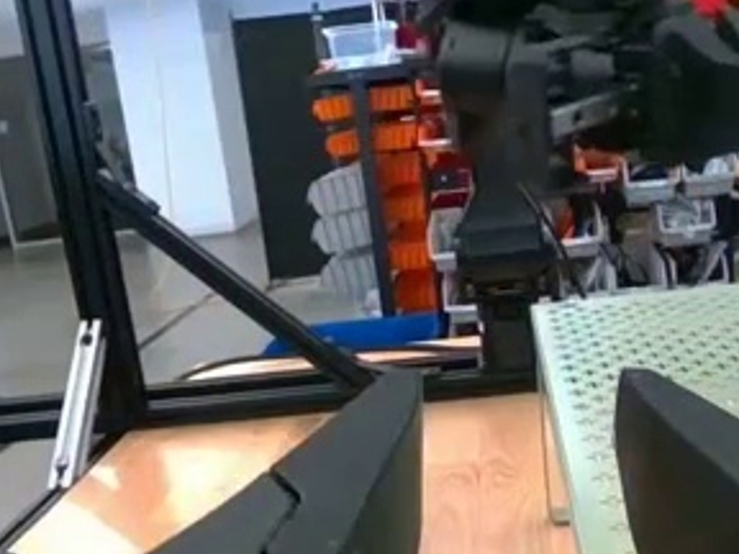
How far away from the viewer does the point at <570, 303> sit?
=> The point at <570, 303> sits 48 centimetres from the camera.
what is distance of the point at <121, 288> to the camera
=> From the viewpoint of this photo, the point at <121, 288> is 78 centimetres away.
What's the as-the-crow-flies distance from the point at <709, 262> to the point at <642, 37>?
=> The actual distance between the point at <709, 262> and the point at <642, 37> is close to 223 centimetres.
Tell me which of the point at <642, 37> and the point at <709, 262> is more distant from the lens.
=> Seen from the camera, of the point at <642, 37> and the point at <709, 262> the further one is the point at <709, 262>.
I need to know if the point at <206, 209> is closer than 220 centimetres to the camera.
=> no
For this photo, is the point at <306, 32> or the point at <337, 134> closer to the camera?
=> Between the point at <306, 32> and the point at <337, 134>, the one that comes first in depth is the point at <337, 134>.
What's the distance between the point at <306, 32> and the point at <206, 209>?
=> The real-world distance between the point at <306, 32> and the point at <206, 209> is approximately 141 centimetres.
